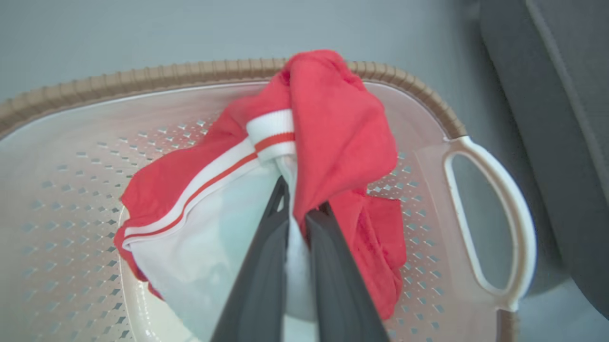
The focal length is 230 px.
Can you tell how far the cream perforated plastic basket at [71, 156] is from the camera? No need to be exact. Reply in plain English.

That's 14cm.

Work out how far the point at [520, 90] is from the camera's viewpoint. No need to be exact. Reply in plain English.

The point at [520, 90] sits about 29cm away.

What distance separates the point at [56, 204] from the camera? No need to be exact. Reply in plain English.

Maybe 16cm.

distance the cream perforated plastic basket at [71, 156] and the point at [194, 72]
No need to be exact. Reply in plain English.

They're about 10cm apart.

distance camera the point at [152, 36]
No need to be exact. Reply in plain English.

Around 29cm.

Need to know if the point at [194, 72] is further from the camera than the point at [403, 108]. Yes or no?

No

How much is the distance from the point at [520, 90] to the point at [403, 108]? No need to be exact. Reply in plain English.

Somewhere around 26cm.

